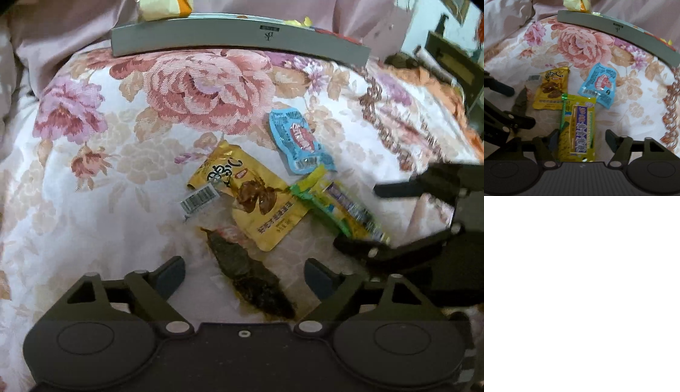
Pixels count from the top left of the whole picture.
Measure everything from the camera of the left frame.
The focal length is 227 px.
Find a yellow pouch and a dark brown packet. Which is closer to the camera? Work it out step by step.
Yellow pouch: at (257, 205), depth: about 18.5 cm
Dark brown packet: at (250, 276), depth: about 14.7 cm
Comparison: 14.7 < 18.5
Answer: dark brown packet
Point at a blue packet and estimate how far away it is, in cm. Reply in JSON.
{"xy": [298, 144], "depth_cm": 22.7}
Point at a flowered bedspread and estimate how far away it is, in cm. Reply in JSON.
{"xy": [90, 180], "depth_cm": 17.0}
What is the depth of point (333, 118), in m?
0.280
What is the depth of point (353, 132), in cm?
27.6
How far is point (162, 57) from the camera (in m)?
0.196
